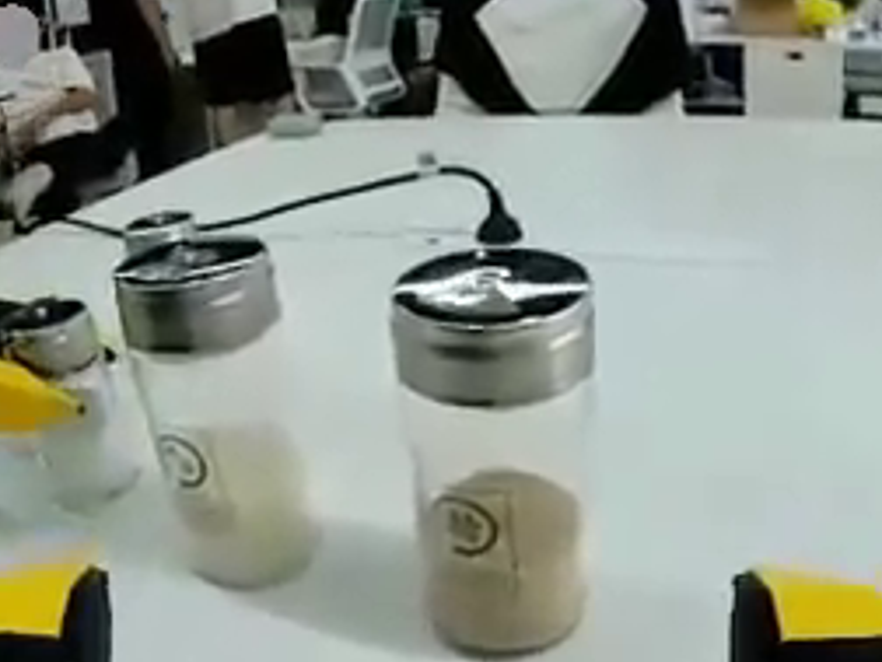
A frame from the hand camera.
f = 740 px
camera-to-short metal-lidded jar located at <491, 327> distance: 17.2 centimetres.
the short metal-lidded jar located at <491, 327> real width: 4.6 centimetres.
